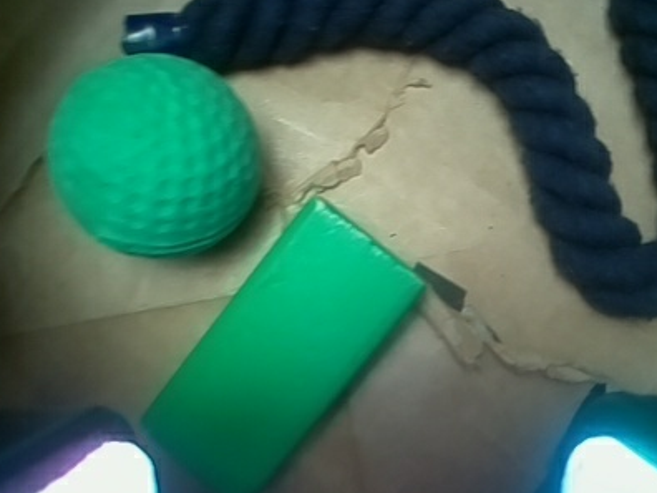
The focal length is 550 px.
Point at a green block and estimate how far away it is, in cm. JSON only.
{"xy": [282, 347], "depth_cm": 11.1}
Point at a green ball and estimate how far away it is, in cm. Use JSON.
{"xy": [153, 153], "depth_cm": 9.5}
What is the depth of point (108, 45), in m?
0.131
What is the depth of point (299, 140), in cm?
13.3
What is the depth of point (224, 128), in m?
0.102
